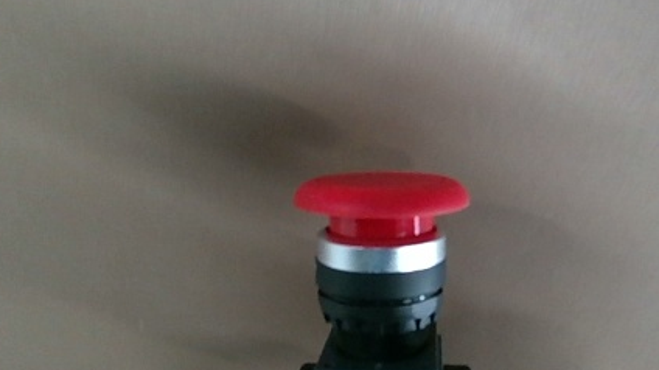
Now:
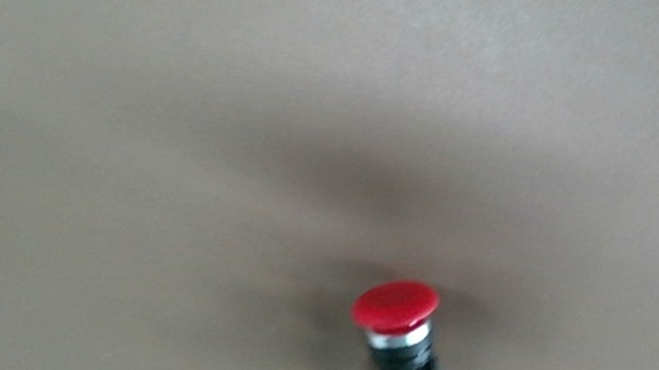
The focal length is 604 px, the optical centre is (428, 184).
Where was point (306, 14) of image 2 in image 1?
out of view
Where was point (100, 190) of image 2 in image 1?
out of view
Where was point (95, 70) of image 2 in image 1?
out of view
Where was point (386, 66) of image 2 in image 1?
out of view
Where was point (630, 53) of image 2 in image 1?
out of view
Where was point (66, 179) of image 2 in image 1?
out of view
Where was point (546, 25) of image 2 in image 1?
out of view
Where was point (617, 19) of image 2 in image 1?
out of view
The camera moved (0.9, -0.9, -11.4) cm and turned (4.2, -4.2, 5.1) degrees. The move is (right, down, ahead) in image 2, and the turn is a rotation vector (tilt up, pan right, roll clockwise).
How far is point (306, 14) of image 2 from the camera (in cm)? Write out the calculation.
Match in image 1: out of view, so can't triangulate
Depth: about 27.1 cm
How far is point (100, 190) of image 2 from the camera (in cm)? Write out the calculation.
Match in image 1: out of view, so can't triangulate
Depth: about 28.5 cm
